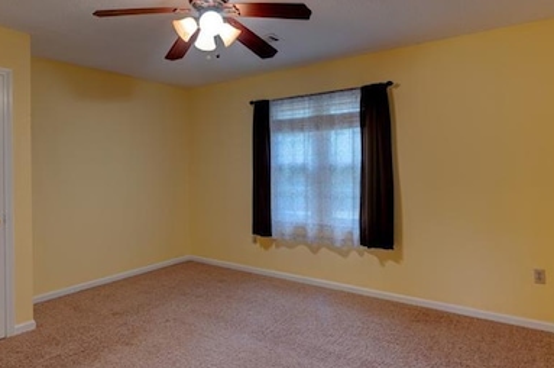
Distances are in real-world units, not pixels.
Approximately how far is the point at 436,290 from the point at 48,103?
408cm

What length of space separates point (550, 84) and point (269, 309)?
9.54 feet

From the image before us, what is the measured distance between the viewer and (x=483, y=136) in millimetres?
3402

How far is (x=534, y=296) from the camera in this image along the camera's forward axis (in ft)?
10.7

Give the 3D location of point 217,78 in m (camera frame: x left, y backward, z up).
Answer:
(0.73, -4.87, 1.29)

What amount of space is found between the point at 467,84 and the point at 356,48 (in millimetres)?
1022

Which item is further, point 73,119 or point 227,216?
point 227,216

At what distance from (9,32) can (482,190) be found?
398cm

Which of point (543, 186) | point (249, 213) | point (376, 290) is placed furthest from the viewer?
point (249, 213)

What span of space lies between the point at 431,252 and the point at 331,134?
147 centimetres

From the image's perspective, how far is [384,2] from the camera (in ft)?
8.87

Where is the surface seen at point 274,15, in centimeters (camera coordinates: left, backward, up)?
(2, -210, 89)

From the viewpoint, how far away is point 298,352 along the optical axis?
286cm

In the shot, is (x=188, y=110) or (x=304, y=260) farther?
(x=188, y=110)

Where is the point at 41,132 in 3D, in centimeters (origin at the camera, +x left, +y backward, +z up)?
(231, -385, 51)

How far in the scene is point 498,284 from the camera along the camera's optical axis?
11.1ft

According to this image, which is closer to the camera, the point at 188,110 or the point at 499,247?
the point at 499,247

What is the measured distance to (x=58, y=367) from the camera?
2615mm

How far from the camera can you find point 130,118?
468 centimetres

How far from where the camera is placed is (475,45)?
340cm

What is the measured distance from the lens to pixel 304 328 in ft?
10.8

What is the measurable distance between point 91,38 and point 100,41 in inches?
3.3

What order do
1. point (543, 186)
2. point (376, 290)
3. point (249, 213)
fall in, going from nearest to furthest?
point (543, 186) → point (376, 290) → point (249, 213)
